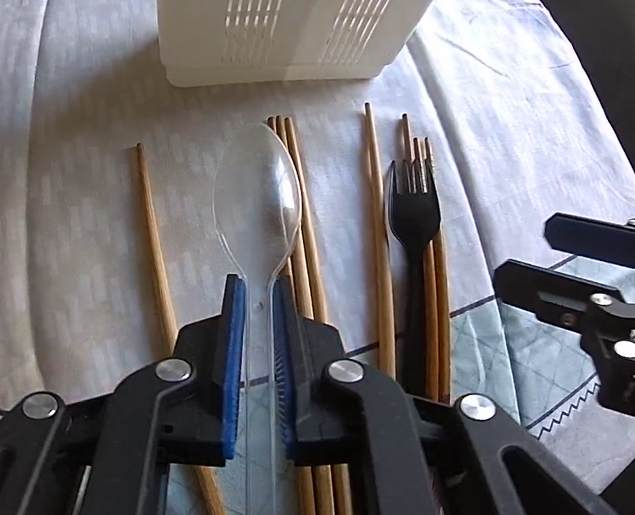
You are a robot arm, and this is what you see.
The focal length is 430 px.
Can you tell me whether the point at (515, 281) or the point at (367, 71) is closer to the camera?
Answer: The point at (515, 281)
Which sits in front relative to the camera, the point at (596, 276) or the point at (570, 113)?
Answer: The point at (596, 276)
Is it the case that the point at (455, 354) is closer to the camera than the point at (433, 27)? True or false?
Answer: True
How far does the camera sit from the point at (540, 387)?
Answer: About 225 mm
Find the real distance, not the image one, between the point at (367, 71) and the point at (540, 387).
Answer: About 218 mm
